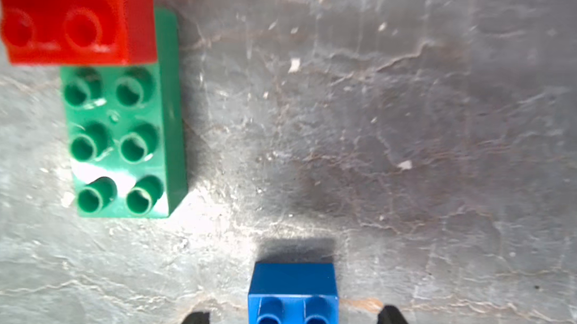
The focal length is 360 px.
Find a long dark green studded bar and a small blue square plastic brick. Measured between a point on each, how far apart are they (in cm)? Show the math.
Long dark green studded bar: at (122, 102), depth ≈ 10.8 cm
Small blue square plastic brick: at (292, 292), depth ≈ 12.5 cm
Offset across the image ≈ 7.9 cm
Depth offset = 12.5 - 10.8 = 1.7 cm
Straight-line distance = √(offset across the image² + depth offset²) = √(7.9² + 1.7²) = 8.1 cm
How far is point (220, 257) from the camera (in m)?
0.143
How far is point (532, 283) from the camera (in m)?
0.140
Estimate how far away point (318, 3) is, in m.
0.122
